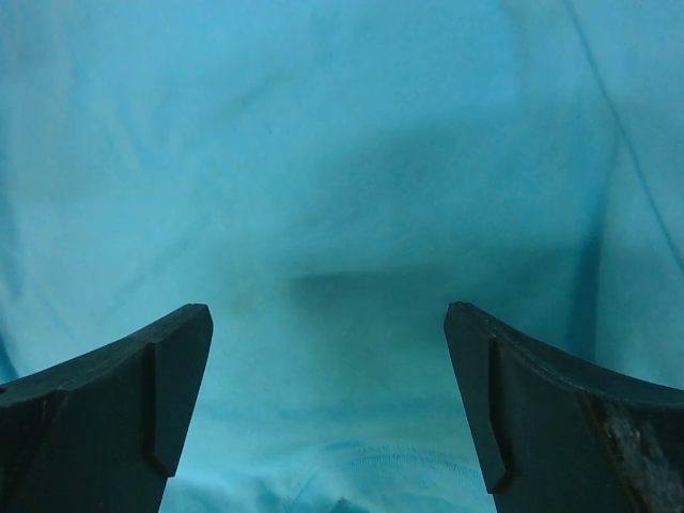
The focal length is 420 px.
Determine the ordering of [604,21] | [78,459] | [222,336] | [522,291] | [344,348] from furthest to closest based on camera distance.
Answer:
[222,336]
[344,348]
[522,291]
[604,21]
[78,459]

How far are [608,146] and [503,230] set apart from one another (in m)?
0.038

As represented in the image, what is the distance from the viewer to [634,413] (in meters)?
0.055

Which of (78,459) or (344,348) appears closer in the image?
(78,459)

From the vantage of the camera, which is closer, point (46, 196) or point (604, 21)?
point (604, 21)

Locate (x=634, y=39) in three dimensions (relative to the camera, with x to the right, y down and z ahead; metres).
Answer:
(0.079, -0.060, 0.114)

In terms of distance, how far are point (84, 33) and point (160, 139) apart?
0.192ft

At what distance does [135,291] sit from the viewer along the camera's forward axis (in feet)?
0.684

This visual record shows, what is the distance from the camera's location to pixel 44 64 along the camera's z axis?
0.195 m

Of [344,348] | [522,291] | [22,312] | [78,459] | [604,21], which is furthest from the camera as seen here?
[22,312]

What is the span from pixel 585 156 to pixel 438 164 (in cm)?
4.4

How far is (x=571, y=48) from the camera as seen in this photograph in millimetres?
119

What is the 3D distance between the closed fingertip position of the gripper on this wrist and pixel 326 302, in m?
0.022

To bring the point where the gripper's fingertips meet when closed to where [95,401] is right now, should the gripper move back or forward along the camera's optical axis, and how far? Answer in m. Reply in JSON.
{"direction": "back", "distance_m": 0.069}

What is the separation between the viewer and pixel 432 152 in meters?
0.140

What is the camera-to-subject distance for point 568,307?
0.448 ft

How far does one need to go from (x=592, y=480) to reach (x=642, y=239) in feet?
0.286

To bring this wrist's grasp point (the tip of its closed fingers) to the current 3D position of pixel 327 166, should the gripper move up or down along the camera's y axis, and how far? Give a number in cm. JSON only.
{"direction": "up", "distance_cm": 5.4}

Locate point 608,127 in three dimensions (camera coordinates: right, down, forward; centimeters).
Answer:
(7.7, -3.8, 12.1)

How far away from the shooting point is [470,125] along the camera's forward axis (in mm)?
134

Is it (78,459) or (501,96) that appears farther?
(501,96)

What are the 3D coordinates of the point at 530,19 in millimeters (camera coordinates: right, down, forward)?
(54, -70, 121)

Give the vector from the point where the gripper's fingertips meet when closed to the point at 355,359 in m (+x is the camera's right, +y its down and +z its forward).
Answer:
(0.010, 0.022, 0.023)

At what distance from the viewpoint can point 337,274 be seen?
0.165m

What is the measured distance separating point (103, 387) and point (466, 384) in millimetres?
100

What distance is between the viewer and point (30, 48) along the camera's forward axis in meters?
0.196

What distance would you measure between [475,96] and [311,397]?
137 mm
